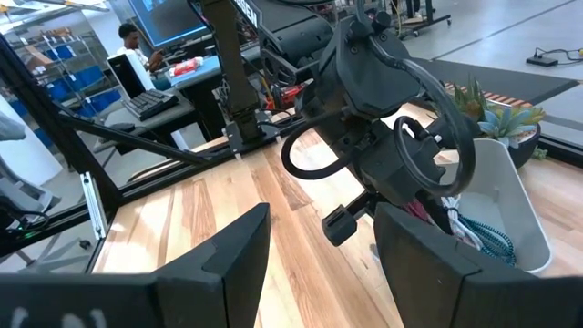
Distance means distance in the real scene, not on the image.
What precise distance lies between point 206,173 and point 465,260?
2.294 ft

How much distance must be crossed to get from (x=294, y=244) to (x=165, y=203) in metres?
0.369

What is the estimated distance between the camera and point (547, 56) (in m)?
2.507

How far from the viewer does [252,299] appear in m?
0.080

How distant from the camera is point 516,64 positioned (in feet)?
8.459

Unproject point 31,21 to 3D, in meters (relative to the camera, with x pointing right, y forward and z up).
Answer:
(-3.874, 4.264, 2.103)

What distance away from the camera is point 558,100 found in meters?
1.967

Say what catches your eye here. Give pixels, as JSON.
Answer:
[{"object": "teal cable", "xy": [492, 239]}]

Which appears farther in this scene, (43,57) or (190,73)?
(43,57)

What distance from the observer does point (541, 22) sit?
317.9 cm

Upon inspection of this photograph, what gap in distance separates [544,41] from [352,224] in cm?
360.5

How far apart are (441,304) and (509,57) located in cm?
346.1

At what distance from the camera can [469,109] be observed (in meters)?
0.398

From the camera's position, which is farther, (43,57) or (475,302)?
(43,57)

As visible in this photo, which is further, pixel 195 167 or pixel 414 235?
pixel 195 167

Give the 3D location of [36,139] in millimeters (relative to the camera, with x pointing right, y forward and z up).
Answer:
(-3108, 3483, 303)

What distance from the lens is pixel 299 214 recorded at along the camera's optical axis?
1.580 feet

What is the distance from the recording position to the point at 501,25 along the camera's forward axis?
11.455ft
